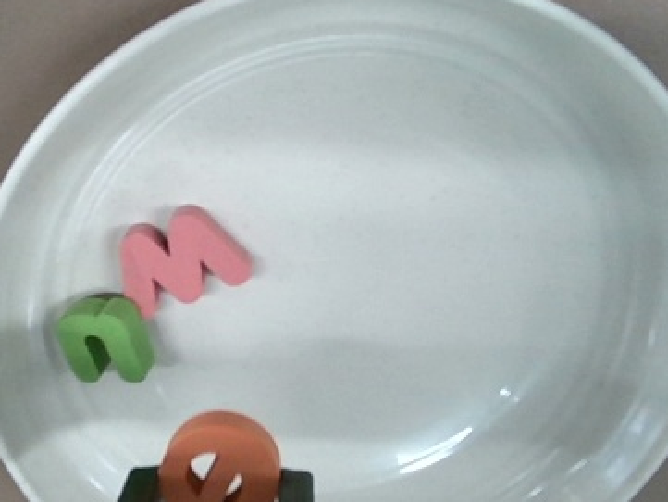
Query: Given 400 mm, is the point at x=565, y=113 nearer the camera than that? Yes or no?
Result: yes
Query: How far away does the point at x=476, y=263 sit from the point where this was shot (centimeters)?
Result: 20.6 cm, roughly.
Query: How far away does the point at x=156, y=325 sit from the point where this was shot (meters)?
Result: Depth: 0.199 m.
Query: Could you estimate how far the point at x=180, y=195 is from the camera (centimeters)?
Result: 18.5 cm from the camera.
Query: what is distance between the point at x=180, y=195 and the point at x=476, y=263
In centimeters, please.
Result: About 8.5 cm apart.
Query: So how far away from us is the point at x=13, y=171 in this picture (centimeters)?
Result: 15.5 cm or so.
